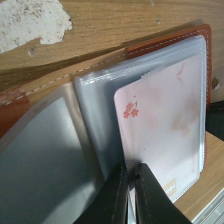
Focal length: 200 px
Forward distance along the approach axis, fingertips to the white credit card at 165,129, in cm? 1.3 cm more.
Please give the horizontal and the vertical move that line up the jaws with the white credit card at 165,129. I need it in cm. 1.7 cm to the right and 1.9 cm up to line up with the white credit card at 165,129.
